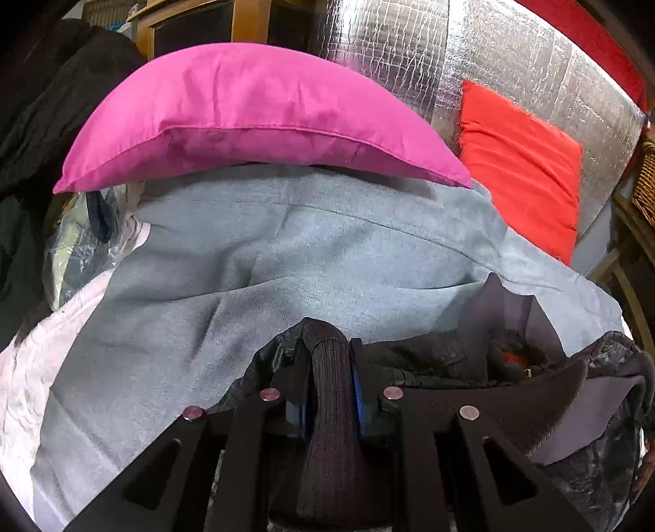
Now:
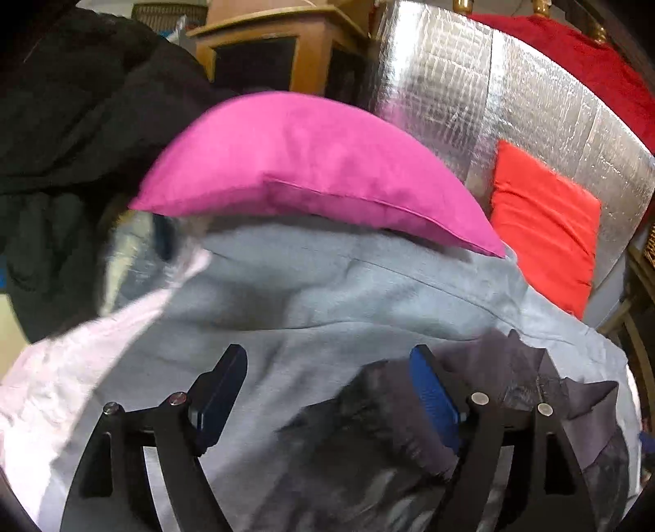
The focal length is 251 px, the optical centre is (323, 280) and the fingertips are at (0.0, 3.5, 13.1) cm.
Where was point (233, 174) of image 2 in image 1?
[138, 131]
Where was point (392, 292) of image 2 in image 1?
[338, 237]
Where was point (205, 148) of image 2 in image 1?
[114, 112]
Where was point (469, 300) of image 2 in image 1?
[436, 241]
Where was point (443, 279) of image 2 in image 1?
[400, 218]
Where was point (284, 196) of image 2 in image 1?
[190, 143]
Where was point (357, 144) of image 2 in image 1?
[270, 74]
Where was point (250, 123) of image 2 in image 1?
[156, 78]
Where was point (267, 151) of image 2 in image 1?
[168, 99]
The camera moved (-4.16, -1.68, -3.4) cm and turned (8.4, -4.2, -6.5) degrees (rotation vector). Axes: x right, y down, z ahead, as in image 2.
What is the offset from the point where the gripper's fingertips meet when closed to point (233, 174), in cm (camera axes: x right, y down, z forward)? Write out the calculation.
Same point in image 1: (138, 131)
Lens distortion: too large to triangulate
Depth ≈ 18.4 cm
Right of the camera ≈ -7.4 cm
Down from the camera ≈ -8.7 cm
From the fingertips = (right, down, depth) − fingertips = (-7.4, -8.7, 18.4) − (0.0, 3.5, 13.1) = (-7.4, -12.2, 5.3) cm
Would closing now pinch that exact spot? no
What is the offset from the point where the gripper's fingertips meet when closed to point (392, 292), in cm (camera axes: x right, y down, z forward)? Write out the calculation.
Same point in image 1: (338, 237)
Lens distortion: small
Corrected for the turn = (338, 237) rotated by (-8.4, 4.2, 6.5) degrees = (359, 277)
Parallax in x = 359 − 392 = -33 px
Pixels from centre = 359 − 323 = 36 px
Depth = (focal length × move right − pixels from centre × move ahead) ÷ parallax = (251 × (-4.16) − 36 × (-3.4)) ÷ (-33) = (-1044.16 − (-122.4)) ÷ (-33) = -921.76 ÷ (-33) = 27.9 cm
Right of the camera ≈ 7.9 cm
Down from the camera ≈ 1.3 cm
From the fingertips = (right, down, depth) − fingertips = (7.9, 1.3, 27.9) − (0.0, 3.5, 13.1) = (7.9, -2.2, 14.8) cm
Would closing now pinch that exact spot? no
